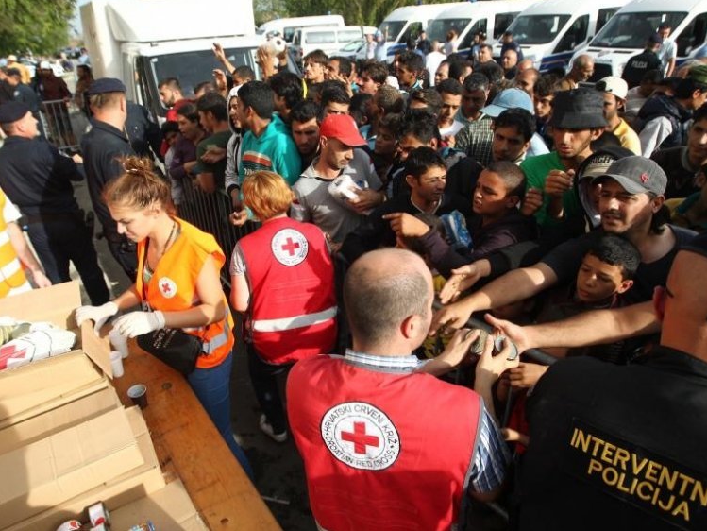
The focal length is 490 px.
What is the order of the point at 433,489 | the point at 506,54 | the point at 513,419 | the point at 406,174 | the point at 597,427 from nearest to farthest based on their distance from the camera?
the point at 597,427, the point at 433,489, the point at 513,419, the point at 406,174, the point at 506,54

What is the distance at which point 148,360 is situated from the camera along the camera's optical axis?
2945 mm

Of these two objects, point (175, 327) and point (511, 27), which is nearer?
point (175, 327)

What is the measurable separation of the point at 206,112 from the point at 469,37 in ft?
51.3

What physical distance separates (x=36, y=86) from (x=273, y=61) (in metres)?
11.8

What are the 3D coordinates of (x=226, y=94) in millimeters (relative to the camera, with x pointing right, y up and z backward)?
(-1846, 2485, -7183)

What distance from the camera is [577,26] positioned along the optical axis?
14.8 metres

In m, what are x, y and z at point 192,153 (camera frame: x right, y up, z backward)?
(-1.76, 1.22, -5.41)

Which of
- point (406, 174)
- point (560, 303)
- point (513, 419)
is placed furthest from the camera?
point (406, 174)

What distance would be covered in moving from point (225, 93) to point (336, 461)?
264 inches

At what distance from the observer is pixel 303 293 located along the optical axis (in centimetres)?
285

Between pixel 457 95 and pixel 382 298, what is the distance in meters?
3.79

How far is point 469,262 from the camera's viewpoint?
2.64m

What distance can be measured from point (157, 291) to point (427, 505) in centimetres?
173

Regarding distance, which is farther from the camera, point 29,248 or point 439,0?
point 439,0

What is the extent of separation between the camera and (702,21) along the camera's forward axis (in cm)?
1159

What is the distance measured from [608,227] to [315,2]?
40282mm

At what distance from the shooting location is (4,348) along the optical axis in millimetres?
2117

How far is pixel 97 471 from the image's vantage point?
1813mm

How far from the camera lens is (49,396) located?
6.81 ft

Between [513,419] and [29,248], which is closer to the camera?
[513,419]

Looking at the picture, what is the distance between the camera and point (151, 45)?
9.21 metres

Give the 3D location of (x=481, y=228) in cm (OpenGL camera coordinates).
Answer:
(77, 22, -294)
